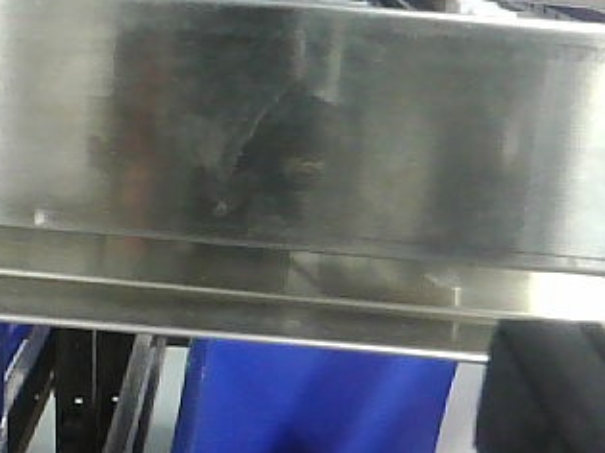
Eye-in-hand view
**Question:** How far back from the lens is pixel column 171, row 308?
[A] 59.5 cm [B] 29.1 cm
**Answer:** [B] 29.1 cm

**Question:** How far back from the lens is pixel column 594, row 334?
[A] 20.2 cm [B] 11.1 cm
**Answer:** [B] 11.1 cm

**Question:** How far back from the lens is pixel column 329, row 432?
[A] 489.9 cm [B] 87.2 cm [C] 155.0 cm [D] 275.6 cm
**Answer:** [B] 87.2 cm

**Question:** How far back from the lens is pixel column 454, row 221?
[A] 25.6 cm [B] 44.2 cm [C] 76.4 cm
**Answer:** [A] 25.6 cm

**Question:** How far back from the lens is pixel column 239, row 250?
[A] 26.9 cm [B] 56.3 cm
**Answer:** [A] 26.9 cm

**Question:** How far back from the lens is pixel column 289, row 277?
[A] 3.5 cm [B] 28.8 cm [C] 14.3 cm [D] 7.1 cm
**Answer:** [B] 28.8 cm

